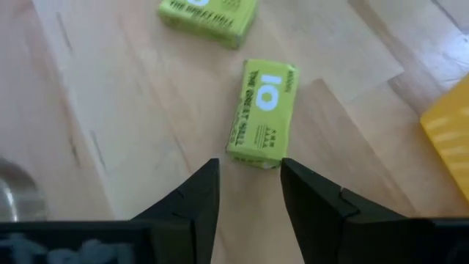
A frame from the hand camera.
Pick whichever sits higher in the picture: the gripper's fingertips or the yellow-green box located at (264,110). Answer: the yellow-green box located at (264,110)
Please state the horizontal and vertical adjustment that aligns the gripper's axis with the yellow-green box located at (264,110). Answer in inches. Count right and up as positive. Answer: (0.2, 1.0)
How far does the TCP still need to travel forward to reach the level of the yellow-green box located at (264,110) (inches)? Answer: 0.5
